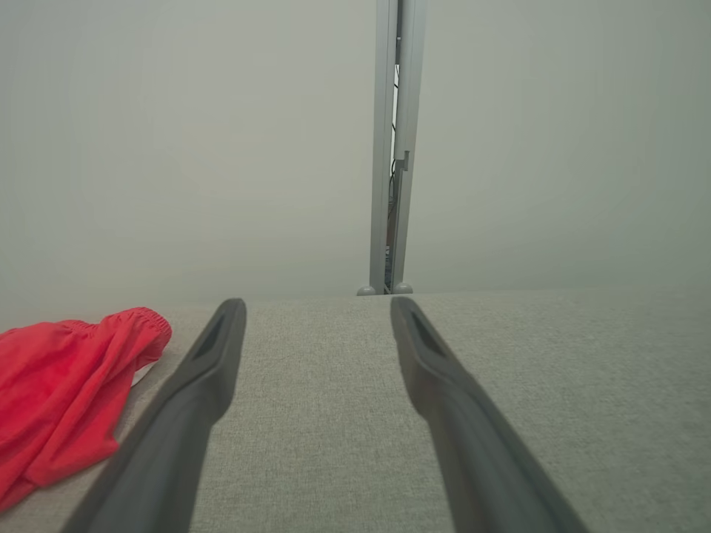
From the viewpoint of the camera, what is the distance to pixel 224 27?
21.37 inches

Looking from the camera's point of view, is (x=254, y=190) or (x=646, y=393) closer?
(x=646, y=393)

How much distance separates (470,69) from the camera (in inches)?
23.89

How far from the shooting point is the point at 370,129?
623 mm

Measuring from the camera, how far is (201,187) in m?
0.63

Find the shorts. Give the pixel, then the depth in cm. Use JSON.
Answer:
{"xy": [14, 400], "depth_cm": 21.6}

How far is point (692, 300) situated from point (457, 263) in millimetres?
359

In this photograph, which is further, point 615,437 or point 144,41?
point 144,41

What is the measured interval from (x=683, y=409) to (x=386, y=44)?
577 mm

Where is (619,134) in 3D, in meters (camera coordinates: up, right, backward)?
(0.230, 0.458, -0.666)

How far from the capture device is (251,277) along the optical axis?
70.6 centimetres

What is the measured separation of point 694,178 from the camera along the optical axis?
70.7 centimetres

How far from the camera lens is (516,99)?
0.63 m

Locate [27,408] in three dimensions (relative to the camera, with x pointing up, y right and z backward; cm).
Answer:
(-9.5, -21.9, -21.5)

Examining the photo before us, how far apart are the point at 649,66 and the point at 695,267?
0.43 metres

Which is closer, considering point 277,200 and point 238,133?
point 238,133

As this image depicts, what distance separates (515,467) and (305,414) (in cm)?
21.8

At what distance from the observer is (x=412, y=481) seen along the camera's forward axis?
208mm
